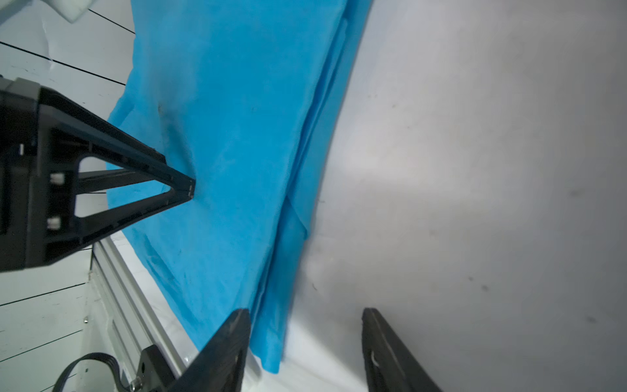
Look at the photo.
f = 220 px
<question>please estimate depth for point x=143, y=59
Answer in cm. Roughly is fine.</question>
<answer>Around 21 centimetres.</answer>
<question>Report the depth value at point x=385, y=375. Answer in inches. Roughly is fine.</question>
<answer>That's 3 inches.</answer>
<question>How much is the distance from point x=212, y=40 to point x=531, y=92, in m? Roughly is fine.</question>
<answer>Straight line: 0.16 metres.</answer>
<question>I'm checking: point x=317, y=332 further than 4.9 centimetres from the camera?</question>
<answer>yes</answer>
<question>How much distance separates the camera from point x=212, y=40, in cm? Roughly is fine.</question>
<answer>Somewhere near 14 centimetres.</answer>
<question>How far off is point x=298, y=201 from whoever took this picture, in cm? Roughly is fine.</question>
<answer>11 centimetres from the camera.</answer>
